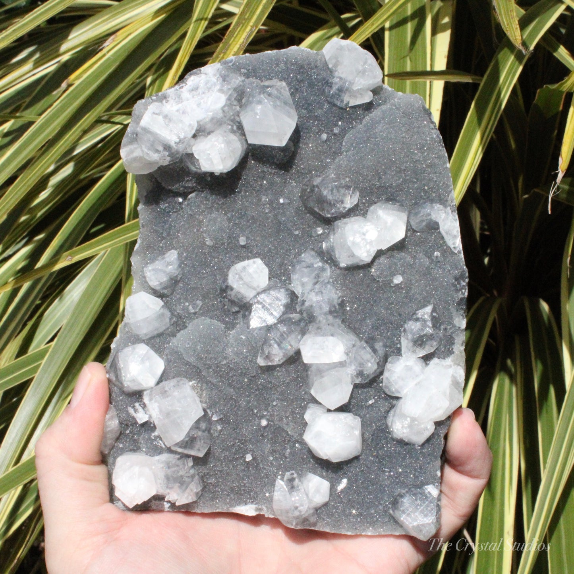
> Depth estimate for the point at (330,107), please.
That's 33.2 cm.
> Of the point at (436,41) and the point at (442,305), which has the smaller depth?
Going with the point at (442,305).
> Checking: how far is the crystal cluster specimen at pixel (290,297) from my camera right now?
Approximately 33.0 cm.
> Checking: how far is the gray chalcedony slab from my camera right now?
Approximately 33.5 cm.
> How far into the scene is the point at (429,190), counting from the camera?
Its depth is about 32.8 cm.
